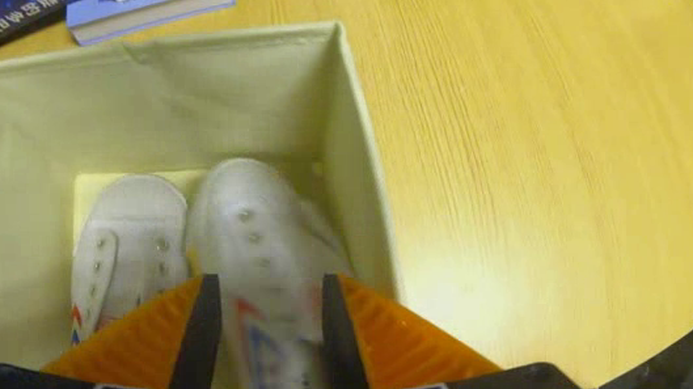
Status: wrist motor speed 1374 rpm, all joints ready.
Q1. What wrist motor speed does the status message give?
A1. 1374 rpm

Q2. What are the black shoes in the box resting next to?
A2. The shoes are white, not black, and they're next to each other.

Q3. Give me the direct distance from the wooden table at (570, 152) to the spot at (491, 242). (Unit: mm) Leave out the unit.
A3. 129

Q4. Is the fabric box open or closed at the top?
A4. The box is open at the top.

Q5. What is the distance between the camera and the spot at (491, 242), in mm? Leave out the unit.
A5. 338

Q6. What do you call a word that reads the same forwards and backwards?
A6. A word that reads the same in both directions is called a palindrome.

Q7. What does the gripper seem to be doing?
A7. It seems to be placing a shoe into the box or picking one up from it.

